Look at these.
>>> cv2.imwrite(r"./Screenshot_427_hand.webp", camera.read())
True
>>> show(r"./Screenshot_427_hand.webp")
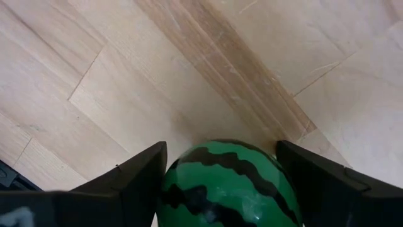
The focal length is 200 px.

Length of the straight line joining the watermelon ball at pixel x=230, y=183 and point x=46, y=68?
approx 4.5 in
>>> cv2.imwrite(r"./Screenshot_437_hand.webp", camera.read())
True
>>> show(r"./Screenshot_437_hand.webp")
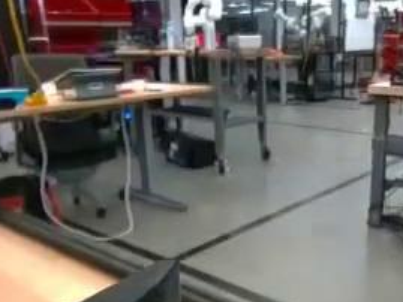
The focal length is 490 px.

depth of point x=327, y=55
About 221.5 in from the camera.
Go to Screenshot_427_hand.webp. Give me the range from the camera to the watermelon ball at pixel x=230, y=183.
2.6 in.
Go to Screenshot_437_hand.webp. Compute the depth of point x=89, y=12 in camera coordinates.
191.6 in, roughly.
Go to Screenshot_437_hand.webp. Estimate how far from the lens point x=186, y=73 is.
I'd say 164.5 in.
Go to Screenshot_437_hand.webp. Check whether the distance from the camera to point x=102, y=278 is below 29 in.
yes
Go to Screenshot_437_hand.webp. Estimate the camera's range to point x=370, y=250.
Close to 97.2 in.
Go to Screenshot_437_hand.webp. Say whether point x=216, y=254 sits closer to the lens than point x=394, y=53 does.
yes
